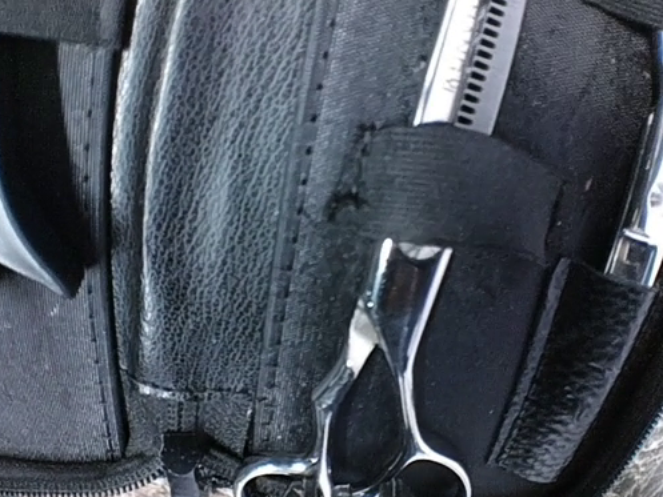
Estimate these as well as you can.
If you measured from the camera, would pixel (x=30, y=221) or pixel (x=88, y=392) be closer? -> Comparing pixel (x=30, y=221) and pixel (x=88, y=392), the smaller distance from the camera belongs to pixel (x=30, y=221).
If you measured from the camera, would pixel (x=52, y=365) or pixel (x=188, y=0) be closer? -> Comparing pixel (x=52, y=365) and pixel (x=188, y=0), the smaller distance from the camera belongs to pixel (x=188, y=0).
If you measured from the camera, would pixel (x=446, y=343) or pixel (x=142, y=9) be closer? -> Comparing pixel (x=446, y=343) and pixel (x=142, y=9), the smaller distance from the camera belongs to pixel (x=142, y=9).
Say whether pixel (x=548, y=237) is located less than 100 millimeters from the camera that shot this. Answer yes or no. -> yes
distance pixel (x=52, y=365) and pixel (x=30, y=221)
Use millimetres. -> Between pixel (x=52, y=365) and pixel (x=30, y=221), the distance is 37 millimeters.
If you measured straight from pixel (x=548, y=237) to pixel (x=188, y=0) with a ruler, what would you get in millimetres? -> The estimated distance from pixel (x=188, y=0) to pixel (x=548, y=237) is 73 millimeters.
